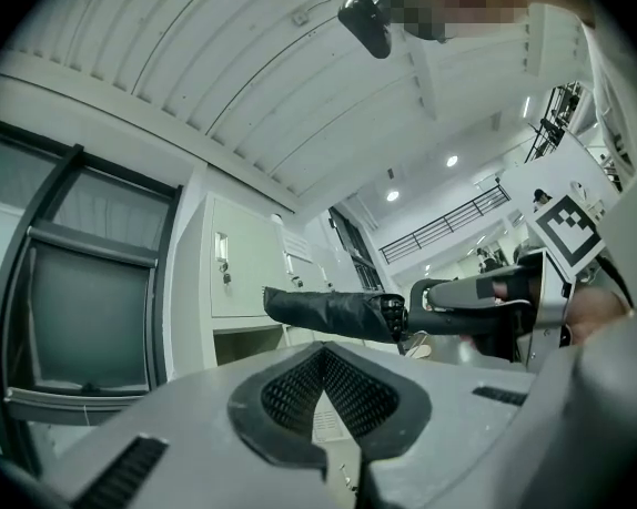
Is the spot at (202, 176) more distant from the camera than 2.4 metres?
no
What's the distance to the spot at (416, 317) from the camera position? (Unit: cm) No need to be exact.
The spot at (416, 317) sits about 16 centimetres away.
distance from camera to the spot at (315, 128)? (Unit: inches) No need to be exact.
That's 51 inches.
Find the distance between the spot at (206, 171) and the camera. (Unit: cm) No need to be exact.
Depth: 111 centimetres.
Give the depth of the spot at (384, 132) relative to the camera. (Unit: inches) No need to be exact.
Its depth is about 57 inches.
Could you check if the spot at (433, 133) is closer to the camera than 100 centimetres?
no
